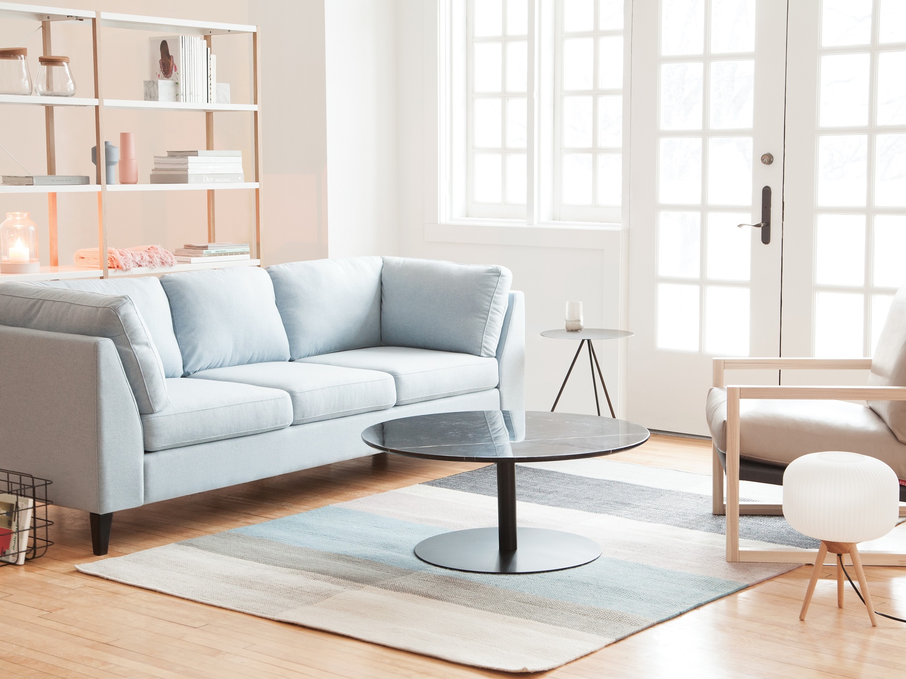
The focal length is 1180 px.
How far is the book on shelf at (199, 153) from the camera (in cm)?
539.1
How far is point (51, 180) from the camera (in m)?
4.840
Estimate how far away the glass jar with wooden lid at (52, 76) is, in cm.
484.0
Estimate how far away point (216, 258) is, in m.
5.508
